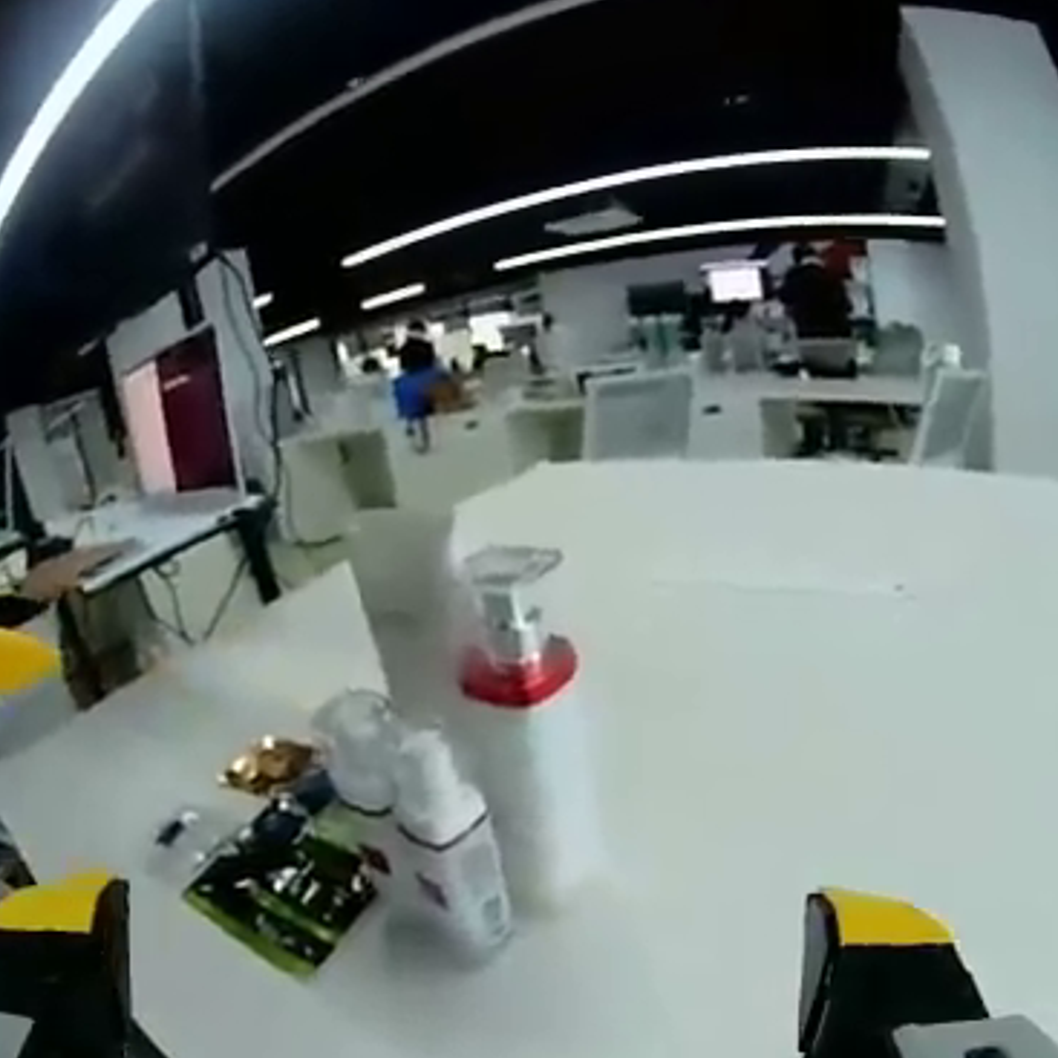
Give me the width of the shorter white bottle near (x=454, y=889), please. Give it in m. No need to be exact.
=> 0.04 m.
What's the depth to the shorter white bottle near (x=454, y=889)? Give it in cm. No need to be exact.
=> 22 cm.
